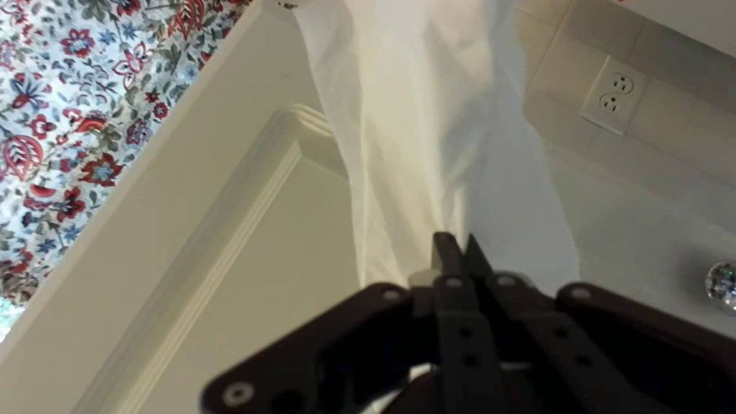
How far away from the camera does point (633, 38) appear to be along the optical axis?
68.6cm

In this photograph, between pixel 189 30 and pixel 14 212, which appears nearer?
pixel 14 212

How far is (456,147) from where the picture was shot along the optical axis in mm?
160

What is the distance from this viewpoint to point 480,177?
162 mm

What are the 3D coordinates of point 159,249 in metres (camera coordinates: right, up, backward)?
(-0.121, -0.025, -0.264)

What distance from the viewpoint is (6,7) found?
55.8cm

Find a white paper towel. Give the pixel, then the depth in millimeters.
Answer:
(419, 131), 167 millimeters

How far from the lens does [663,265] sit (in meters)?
0.264

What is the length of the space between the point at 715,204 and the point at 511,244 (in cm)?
61.1

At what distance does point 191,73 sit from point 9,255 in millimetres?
300

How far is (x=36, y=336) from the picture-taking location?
249 mm

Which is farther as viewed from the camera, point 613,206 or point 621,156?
point 621,156

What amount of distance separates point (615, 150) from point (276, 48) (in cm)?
52.9

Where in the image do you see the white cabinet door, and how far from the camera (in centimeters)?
[274, 284], 26.3 centimeters

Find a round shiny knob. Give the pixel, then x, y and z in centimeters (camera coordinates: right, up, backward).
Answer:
(735,287), at (20.8, -4.6, -25.2)

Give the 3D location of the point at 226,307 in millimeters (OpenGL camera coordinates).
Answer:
(-81, -58, -259)

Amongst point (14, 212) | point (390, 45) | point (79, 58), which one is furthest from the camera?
point (79, 58)

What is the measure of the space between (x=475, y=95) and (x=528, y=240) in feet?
0.199

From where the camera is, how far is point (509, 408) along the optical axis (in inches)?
3.00

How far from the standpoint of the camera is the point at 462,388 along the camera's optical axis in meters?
0.078
